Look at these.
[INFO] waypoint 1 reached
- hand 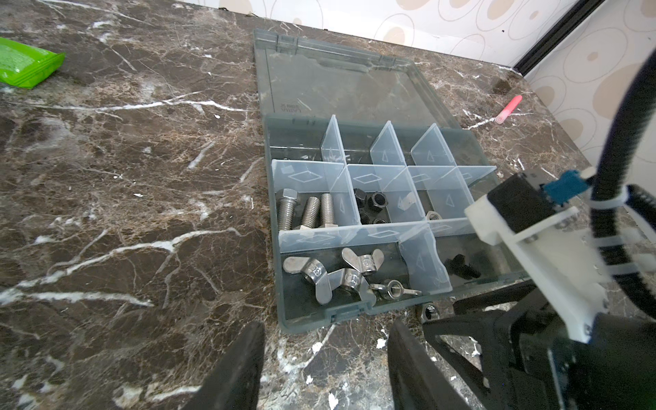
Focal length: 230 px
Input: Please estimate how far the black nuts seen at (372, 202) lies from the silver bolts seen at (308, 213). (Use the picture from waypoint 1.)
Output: Approximately 84mm
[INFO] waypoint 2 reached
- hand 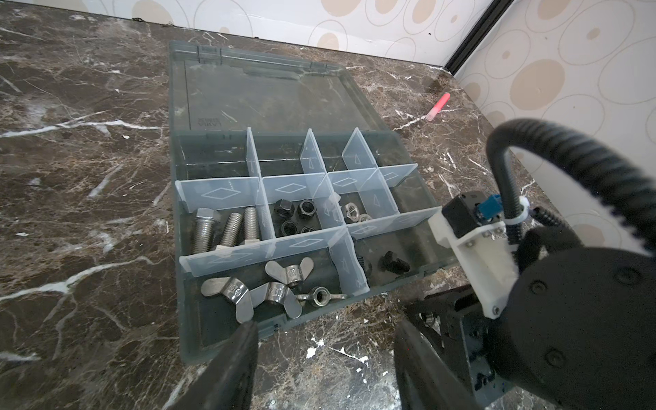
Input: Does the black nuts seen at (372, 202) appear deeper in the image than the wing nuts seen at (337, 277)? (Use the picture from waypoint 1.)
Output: Yes
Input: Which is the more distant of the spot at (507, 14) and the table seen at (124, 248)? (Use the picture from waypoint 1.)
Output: The spot at (507, 14)
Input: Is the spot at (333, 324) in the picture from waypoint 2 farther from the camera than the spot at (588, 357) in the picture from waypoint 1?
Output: Yes
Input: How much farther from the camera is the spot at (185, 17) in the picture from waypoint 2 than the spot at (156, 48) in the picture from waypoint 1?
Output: 101mm
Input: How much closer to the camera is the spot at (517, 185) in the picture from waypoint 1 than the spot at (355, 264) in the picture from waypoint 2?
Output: 75mm
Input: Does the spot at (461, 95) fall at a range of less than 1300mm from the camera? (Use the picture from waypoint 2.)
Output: Yes
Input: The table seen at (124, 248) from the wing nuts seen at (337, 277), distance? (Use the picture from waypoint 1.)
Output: Approximately 190mm
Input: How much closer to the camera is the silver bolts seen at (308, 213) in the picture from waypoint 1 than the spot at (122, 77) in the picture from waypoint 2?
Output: 57mm
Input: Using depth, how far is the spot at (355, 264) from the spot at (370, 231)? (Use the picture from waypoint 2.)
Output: Approximately 72mm
